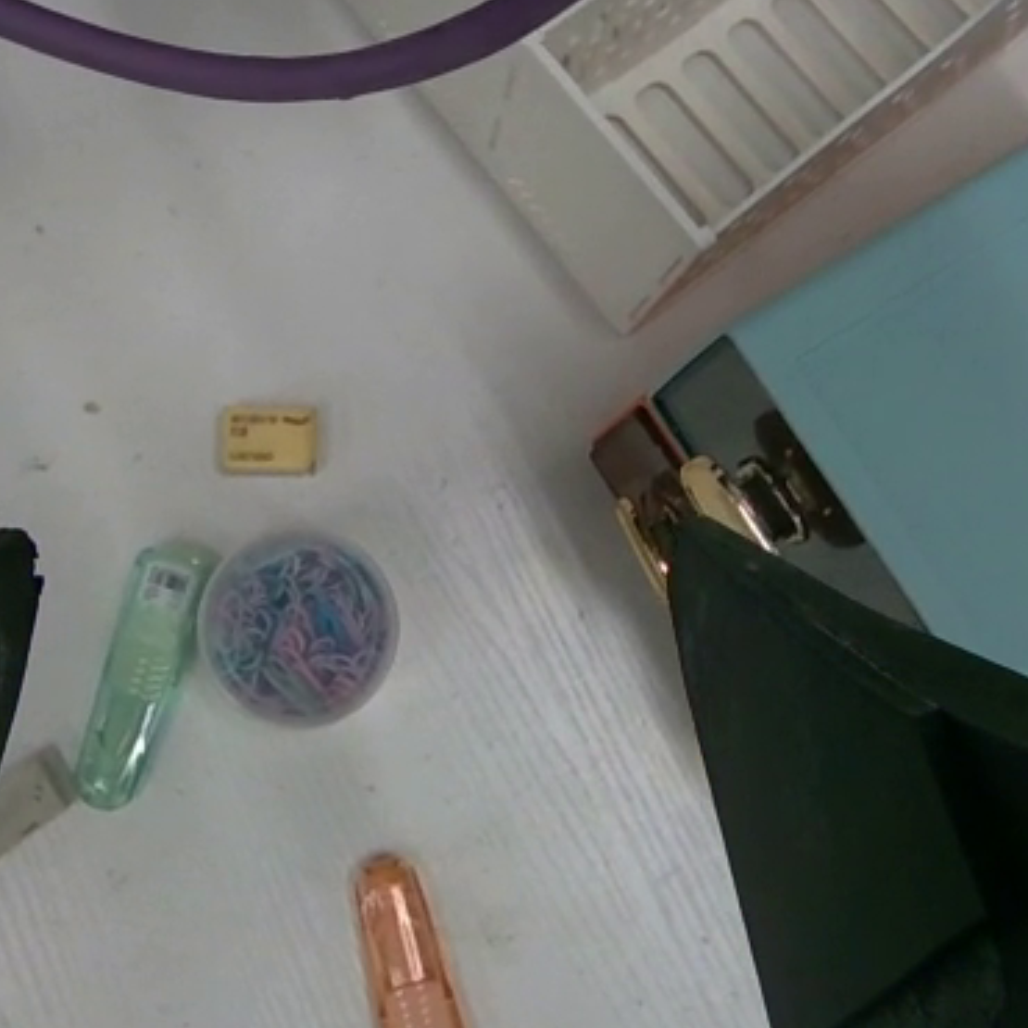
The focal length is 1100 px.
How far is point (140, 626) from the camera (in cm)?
35.7
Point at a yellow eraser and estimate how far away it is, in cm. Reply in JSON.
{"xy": [268, 440], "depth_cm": 37.6}
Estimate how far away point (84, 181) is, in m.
0.405
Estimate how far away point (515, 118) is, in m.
0.356
